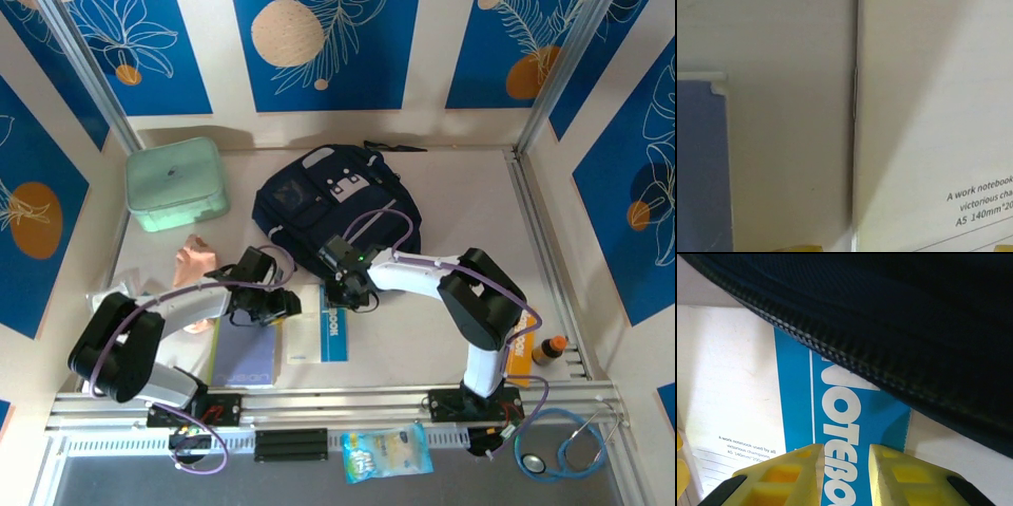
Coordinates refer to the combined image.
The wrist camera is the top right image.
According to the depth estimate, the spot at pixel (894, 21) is 0.08 m from the camera.
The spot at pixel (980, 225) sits 0.12 m from the camera.
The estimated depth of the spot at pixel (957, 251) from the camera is 0.12 m.
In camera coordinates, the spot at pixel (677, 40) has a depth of 0.07 m.
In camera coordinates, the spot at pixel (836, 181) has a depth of 0.09 m.
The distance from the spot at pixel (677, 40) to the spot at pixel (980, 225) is 0.09 m.
